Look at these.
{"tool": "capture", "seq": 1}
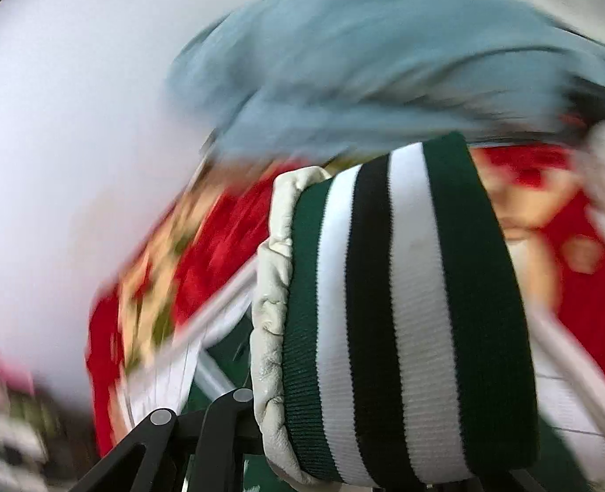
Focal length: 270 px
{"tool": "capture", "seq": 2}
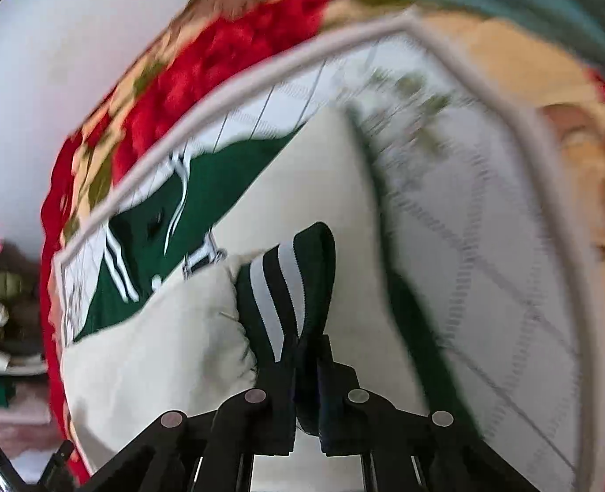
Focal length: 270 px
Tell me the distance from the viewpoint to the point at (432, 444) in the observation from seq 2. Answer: Approximately 5.1 cm
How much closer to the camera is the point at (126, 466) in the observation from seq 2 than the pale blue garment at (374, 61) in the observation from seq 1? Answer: 31.1 cm
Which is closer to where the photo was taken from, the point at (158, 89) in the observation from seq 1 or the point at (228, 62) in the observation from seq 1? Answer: The point at (228, 62) in the observation from seq 1
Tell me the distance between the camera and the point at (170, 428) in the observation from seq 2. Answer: Approximately 5.4 cm
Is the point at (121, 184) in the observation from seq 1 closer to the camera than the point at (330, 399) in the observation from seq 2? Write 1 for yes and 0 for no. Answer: 0
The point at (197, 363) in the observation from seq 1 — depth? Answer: Approximately 34.8 cm
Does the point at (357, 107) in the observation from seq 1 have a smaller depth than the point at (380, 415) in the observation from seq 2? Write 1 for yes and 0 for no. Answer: 0
